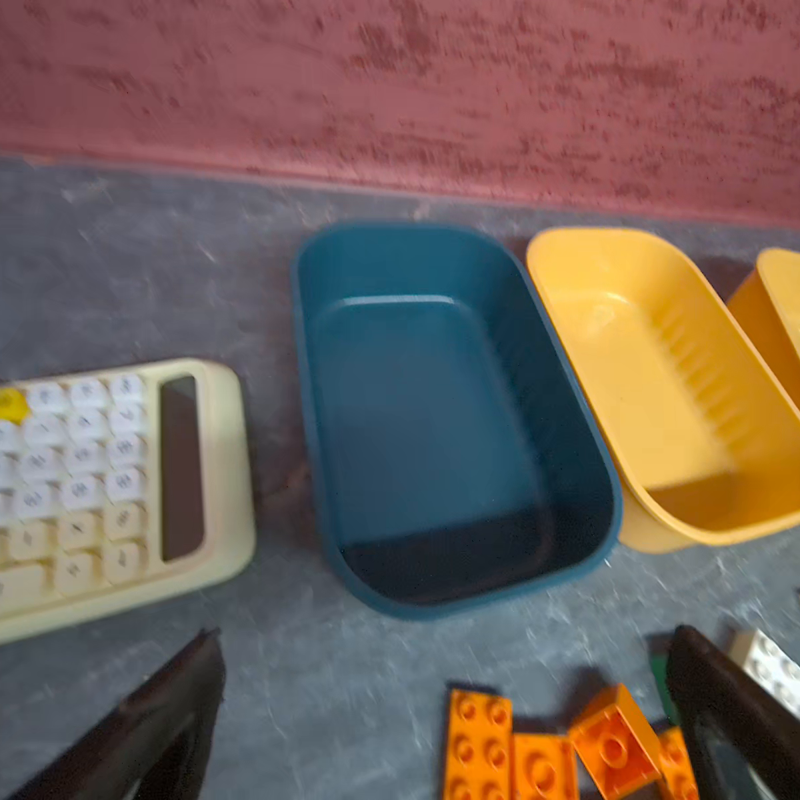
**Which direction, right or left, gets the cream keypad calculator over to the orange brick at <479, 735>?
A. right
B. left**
A

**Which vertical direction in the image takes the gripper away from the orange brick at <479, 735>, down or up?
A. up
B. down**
A

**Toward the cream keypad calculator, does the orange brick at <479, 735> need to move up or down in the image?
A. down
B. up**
B

